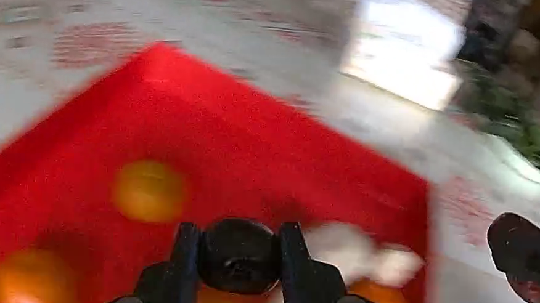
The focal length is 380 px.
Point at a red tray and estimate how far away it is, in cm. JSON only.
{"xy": [180, 113], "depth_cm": 26.6}
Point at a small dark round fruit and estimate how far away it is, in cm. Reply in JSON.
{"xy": [240, 254], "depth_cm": 10.9}
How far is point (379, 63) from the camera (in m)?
0.38
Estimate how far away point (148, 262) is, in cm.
17.6
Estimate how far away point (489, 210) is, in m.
0.31
